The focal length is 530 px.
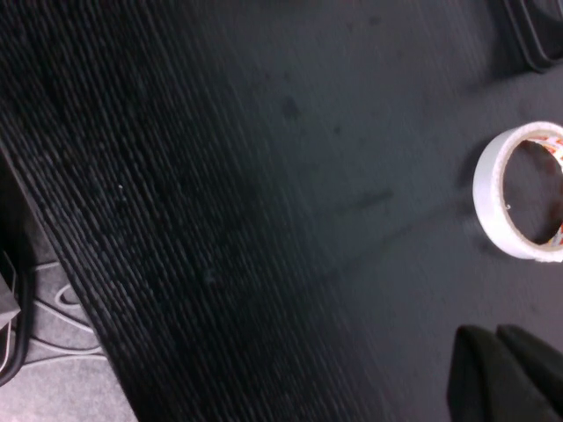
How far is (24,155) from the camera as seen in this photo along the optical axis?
0.274m

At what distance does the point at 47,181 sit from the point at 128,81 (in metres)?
0.070

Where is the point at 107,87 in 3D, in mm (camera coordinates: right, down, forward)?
(-93, -73, 291)

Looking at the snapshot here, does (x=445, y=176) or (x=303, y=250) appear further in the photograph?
(x=445, y=176)

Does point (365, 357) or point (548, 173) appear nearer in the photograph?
point (365, 357)

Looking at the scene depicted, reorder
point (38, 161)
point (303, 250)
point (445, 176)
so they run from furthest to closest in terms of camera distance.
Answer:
point (445, 176) > point (303, 250) > point (38, 161)

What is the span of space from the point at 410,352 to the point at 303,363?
8.0cm

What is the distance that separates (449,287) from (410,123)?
11.8cm

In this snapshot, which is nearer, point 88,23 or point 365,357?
point 88,23

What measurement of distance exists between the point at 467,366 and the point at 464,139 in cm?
30.7

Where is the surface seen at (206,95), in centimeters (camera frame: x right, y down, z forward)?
(-4.3, -7.4, 31.2)

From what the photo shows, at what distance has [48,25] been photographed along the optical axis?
0.923 feet

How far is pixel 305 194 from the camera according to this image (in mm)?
334

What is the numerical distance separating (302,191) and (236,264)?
0.062 metres

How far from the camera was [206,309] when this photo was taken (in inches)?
12.11

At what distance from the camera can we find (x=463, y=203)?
38.3cm

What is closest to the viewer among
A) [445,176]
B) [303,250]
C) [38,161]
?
[38,161]

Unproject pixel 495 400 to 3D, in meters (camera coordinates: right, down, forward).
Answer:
(0.035, 0.029, 0.087)

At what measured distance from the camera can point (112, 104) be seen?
0.291m

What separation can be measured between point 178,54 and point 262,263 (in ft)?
0.430

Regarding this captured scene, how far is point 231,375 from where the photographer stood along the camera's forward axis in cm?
31.3

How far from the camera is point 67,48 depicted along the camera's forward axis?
0.284 m

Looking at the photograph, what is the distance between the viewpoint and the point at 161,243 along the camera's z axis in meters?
0.298
